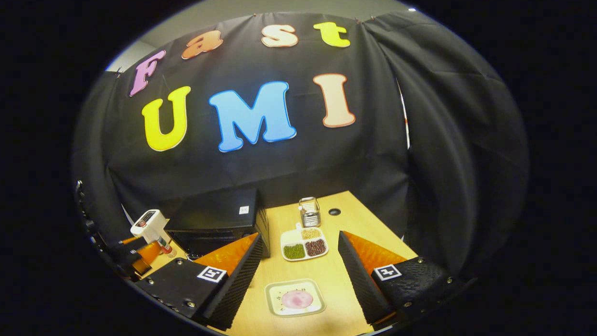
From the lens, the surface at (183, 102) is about 51.7 cm away.
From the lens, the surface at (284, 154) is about 72.7 cm away.
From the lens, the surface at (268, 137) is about 68.8 cm away.
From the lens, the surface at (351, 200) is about 77.4 cm away.
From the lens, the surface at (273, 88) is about 62.4 cm away.
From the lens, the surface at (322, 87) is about 66.4 cm away.
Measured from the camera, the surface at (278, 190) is 77.3 cm away.
